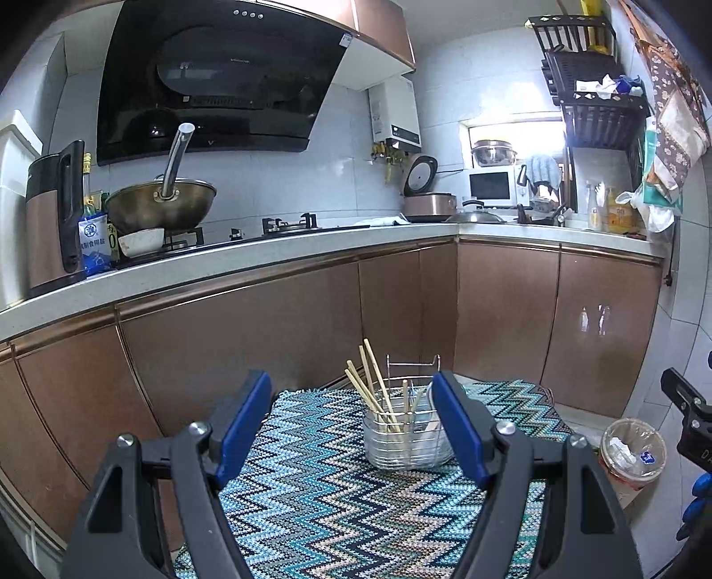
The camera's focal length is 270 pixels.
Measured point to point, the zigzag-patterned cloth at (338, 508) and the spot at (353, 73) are 162.6 cm apart.
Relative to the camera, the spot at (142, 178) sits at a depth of 67.7 cm.
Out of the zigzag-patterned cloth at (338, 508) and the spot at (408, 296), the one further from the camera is the spot at (408, 296).
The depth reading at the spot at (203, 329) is 44.1 cm.
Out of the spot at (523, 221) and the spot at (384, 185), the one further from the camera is the spot at (384, 185).
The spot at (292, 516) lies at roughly 28.1 cm from the camera.
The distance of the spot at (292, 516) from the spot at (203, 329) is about 34.6 cm.
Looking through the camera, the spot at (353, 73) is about 104.2 cm away.
